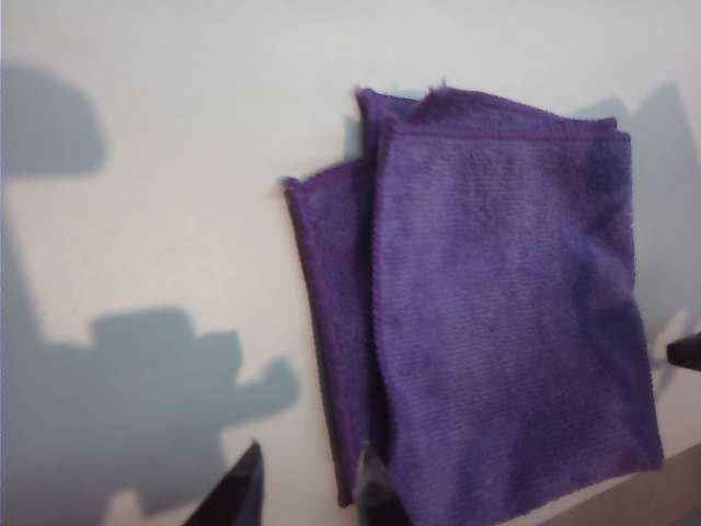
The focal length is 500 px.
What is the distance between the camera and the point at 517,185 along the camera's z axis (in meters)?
0.219

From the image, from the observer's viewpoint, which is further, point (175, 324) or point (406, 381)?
point (406, 381)

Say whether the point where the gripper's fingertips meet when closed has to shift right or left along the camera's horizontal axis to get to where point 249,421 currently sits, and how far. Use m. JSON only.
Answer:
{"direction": "left", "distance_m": 0.029}

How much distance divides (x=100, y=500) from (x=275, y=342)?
0.070 metres

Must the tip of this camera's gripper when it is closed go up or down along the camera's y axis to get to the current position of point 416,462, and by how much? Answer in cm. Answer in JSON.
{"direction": "down", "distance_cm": 3.6}

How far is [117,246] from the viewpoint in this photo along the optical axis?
0.491 feet

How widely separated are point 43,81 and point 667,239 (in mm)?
320

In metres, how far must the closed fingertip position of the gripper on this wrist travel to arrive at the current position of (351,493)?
0.107

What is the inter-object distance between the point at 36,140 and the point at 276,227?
0.073 metres

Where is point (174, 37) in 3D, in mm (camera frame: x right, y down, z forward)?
(-57, -70, 155)

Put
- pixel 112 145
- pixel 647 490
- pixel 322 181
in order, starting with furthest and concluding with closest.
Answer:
1. pixel 647 490
2. pixel 322 181
3. pixel 112 145

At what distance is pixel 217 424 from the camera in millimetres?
168

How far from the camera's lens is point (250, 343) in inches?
6.77

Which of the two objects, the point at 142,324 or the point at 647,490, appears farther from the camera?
the point at 647,490

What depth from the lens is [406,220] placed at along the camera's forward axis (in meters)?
0.188

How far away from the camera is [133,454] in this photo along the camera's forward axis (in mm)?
155

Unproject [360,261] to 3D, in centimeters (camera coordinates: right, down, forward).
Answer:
(0.0, -0.1, 18.5)

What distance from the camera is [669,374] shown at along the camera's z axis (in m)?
0.312

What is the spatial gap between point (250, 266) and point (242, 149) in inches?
1.56

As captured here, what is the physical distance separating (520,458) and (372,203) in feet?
0.414

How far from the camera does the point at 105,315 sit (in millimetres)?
149

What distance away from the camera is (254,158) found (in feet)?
0.555

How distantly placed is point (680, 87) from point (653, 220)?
0.084 m

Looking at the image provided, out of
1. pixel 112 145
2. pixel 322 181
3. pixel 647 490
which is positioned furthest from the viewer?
pixel 647 490

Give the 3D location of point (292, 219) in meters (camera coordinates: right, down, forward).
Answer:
(-0.024, -0.016, 0.177)

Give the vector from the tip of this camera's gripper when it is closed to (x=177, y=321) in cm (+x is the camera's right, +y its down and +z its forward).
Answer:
(-4.9, -2.0, 6.5)

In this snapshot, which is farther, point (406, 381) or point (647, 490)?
point (647, 490)
